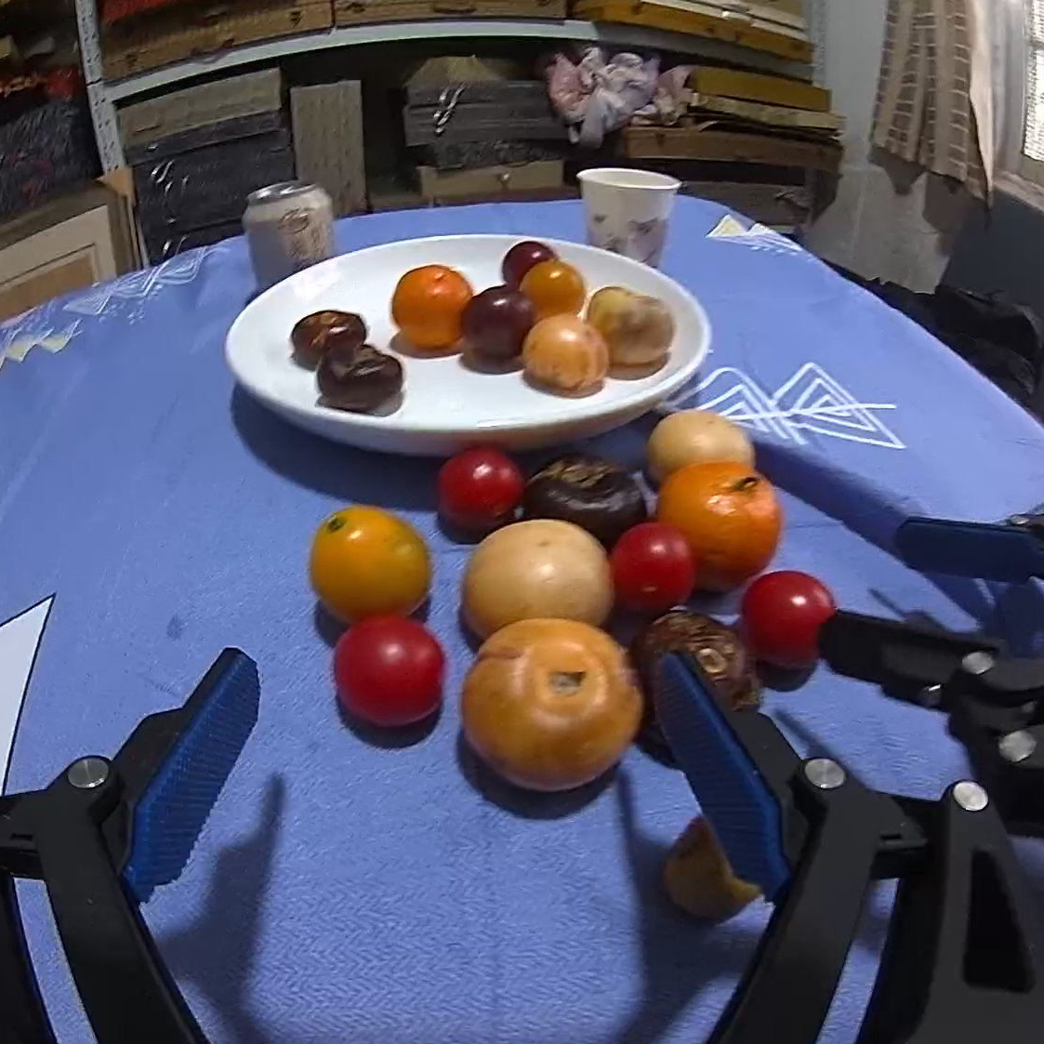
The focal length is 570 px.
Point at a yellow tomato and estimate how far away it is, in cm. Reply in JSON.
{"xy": [366, 561], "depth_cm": 15.9}
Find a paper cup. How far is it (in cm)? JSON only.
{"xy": [627, 209], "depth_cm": 33.7}
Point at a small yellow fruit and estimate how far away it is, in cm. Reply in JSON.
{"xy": [701, 875], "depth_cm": 9.8}
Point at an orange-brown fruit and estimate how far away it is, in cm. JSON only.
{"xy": [551, 703], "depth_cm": 12.2}
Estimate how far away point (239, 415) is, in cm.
28.1
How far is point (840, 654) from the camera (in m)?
0.12
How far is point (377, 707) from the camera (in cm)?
14.1
